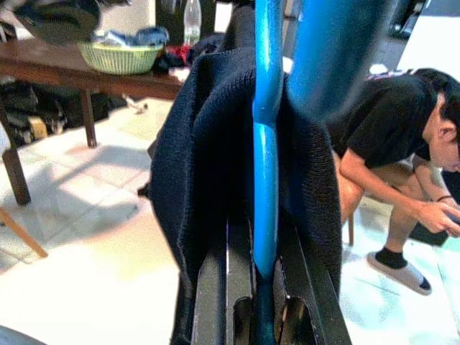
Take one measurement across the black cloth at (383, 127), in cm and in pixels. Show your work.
Physical size ≈ 25.4 cm
Opposite edges: (377, 79), (389, 163)
Size in pixels = √((389 - 377)² + (163 - 79)²) = 85 px
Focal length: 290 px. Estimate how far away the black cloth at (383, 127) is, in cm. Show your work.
Distance = focal length · physical size / size in pixels = 290 · 25.4 / 85 = 86.7 cm
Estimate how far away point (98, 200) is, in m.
1.36
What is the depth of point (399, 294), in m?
1.07
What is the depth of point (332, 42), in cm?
6.5
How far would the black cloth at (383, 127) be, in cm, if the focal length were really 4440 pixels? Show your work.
Distance = focal length · physical size / size in pixels = 4440 · 25.4 / 85 = 1326.8 cm
